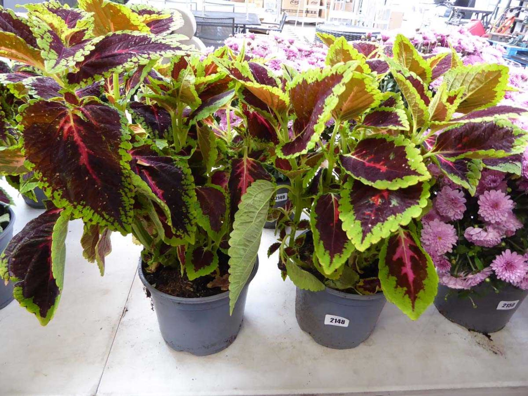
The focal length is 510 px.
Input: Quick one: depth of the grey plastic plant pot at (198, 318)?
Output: Its depth is about 80.9 centimetres.
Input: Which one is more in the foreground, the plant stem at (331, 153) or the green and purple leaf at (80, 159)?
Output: The green and purple leaf, by the look of it.
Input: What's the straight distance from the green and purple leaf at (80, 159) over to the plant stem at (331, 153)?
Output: Looks like 32.2 centimetres.
